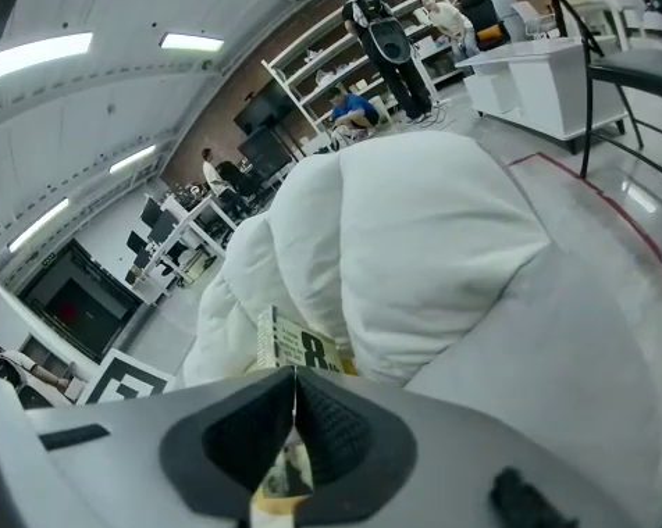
Work out how far the surface at <155, 174> is from the camera's viewpoint.
(A) 2.50 metres
(B) 4.41 metres
Answer:
B
is the camera less than 0.09 metres away from the surface at <422, 281>
(A) No
(B) Yes
Answer:
A
Depth reading at the surface at <345, 278>?
(A) 0.65 metres
(B) 0.30 metres
Answer:
B
